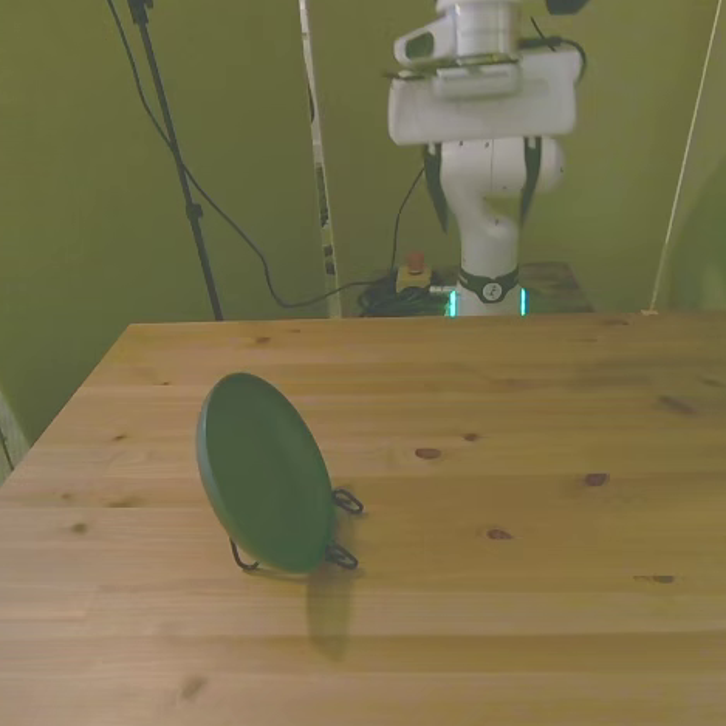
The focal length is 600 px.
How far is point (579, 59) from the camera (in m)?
0.611
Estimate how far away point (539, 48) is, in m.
0.612
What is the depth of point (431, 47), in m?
0.604
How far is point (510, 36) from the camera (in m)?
0.588
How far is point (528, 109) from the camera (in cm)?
62.3
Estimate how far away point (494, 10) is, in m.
0.575
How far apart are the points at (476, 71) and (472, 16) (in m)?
0.050
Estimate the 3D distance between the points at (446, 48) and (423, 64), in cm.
2.8
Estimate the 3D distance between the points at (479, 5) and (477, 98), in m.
0.086
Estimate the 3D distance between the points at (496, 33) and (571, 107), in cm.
10.7
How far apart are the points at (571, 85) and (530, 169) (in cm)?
9.0
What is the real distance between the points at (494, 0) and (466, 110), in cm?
10.2
